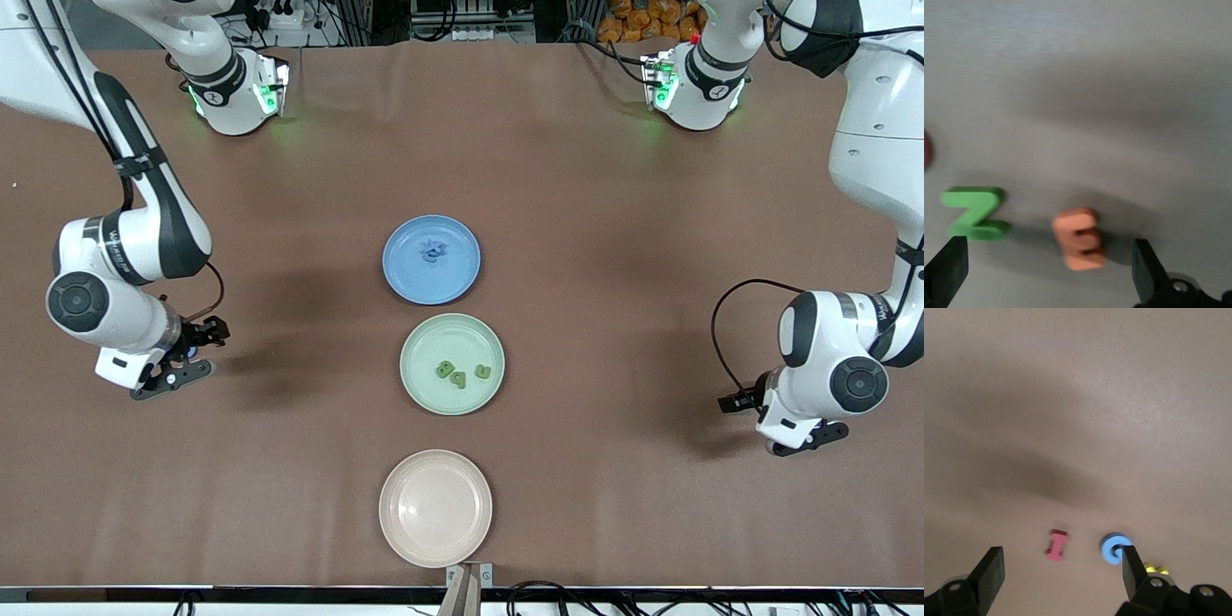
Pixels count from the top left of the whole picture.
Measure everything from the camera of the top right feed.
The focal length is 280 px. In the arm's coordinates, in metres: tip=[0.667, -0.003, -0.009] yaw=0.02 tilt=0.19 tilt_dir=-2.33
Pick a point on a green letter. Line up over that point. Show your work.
Green letter: pixel (975, 213)
Where the gripper would land: (1050, 252)
Error right in the picture ≈ -0.036 m
Error up in the picture ≈ 0.031 m
Picture right, in the arm's axes = (cos(yaw), sin(yaw)) = (cos(0.02), sin(0.02)) = (1.000, 0.020)
Picture up, in the arm's axes = (-sin(yaw), cos(yaw)) = (-0.020, 1.000)
Move = error right × picture right + error up × picture up = -0.036 × (1.000, 0.020) + 0.031 × (-0.020, 1.000) = (-0.037, 0.030) m
New position = tip + move = (0.667, -0.003) + (-0.037, 0.030) = (0.630, 0.027) m
Distance to move = √((-0.037)² + 0.030²) = 0.048 m
Lined up already (within 0.02 m)? 0.048 ≥ 0.02, so no
